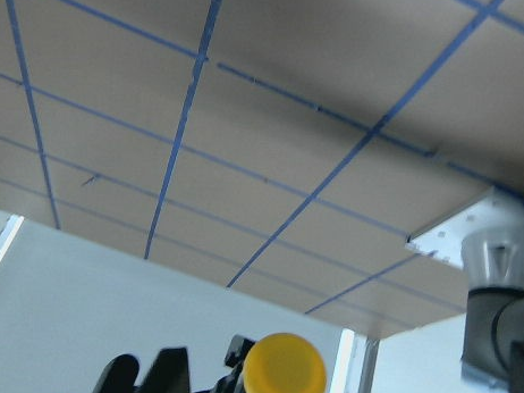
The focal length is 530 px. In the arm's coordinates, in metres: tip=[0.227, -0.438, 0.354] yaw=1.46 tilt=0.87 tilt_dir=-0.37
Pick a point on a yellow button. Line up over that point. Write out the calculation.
Yellow button: at (284, 371)
Going straight down, the gripper lands: above the picture
Error right in the picture: about -0.036 m
Error up in the picture: about -0.147 m
Picture right, in the arm's axes = (cos(yaw), sin(yaw)) = (cos(1.46), sin(1.46)) = (0.111, 0.994)
Picture up, in the arm's axes = (-sin(yaw), cos(yaw)) = (-0.994, 0.111)
Move = error right * picture right + error up * picture up = -0.036 * (0.111, 0.994) + (-0.147) * (-0.994, 0.111) = (0.142, -0.052) m
Target = tip + move = (0.227, -0.438) + (0.142, -0.052) = (0.369, -0.490) m
Distance to move = sqrt(0.142^2 + (-0.052)^2) = 0.151 m
Lined up already (within 0.02 m)? 0.151 >= 0.02, so no
